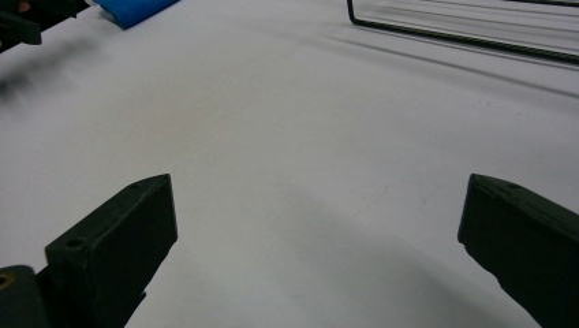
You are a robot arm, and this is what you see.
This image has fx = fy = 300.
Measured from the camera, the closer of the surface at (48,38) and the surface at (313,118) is the surface at (313,118).
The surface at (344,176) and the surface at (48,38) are fifty-six centimetres apart.
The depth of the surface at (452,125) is sixteen centimetres.
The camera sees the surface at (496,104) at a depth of seventeen centimetres.
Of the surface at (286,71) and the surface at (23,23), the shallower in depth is the surface at (286,71).
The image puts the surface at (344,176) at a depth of sixteen centimetres.
